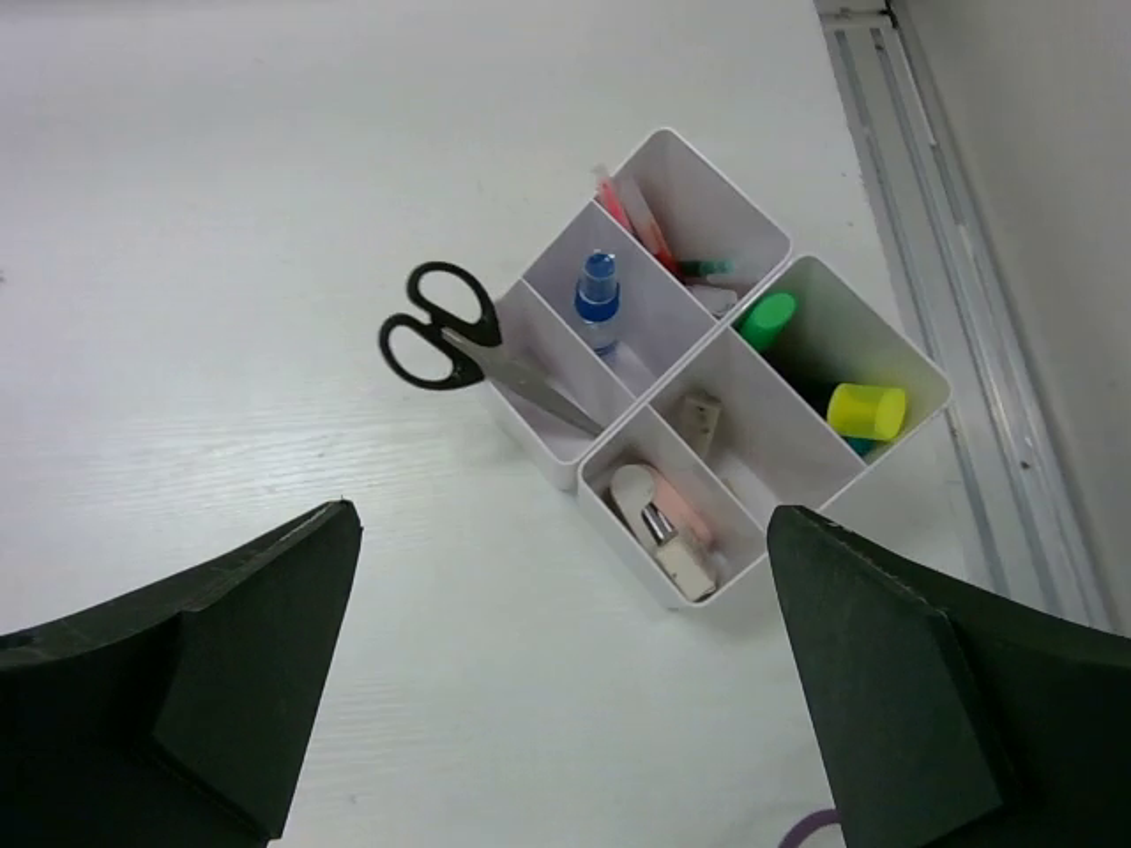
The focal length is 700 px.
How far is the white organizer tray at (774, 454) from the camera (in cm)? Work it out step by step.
Physical size ≈ 20.3 cm
Edges: (546, 249), (824, 508)
Size in the image = sqrt((824 - 546)^2 + (508 - 249)^2) = 380 px
Distance = focal length * physical size / size in the image = 700 * 20.3 / 380 = 37.4 cm
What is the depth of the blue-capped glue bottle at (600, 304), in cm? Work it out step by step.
Physical size ≈ 2.2 cm
Edges: (575, 304), (619, 304)
Size in the image = 619 - 575 = 44 px
Distance = focal length * physical size / size in the image = 700 * 2.2 / 44 = 35.0 cm
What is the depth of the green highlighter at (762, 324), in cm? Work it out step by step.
Physical size ≈ 2.8 cm
Edges: (749, 342), (787, 293)
Size in the image = sqrt((787 - 749)^2 + (342 - 293)^2) = 62 px
Distance = focal length * physical size / size in the image = 700 * 2.8 / 62 = 31.6 cm
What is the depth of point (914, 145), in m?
0.531
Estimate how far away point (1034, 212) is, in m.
0.492
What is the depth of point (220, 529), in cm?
41.5
